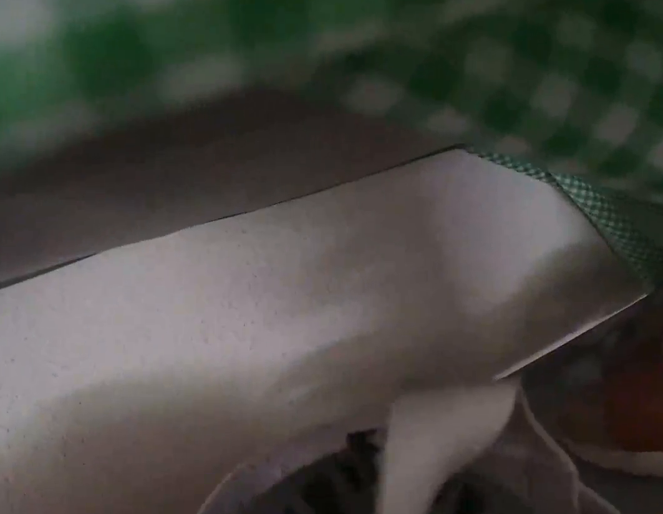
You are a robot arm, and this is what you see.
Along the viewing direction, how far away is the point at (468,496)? About 97 mm
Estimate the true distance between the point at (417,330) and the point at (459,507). About 271 mm
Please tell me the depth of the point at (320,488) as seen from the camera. About 103 mm
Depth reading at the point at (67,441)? About 316 mm
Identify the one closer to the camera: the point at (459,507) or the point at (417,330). The point at (459,507)
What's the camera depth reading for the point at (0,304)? About 308 mm
